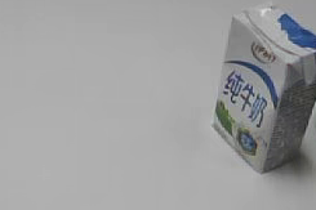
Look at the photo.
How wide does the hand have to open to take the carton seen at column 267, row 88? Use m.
0.068 m.
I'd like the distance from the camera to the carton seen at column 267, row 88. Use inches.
16.5 in.
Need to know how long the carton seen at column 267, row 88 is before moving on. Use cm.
11.5 cm.
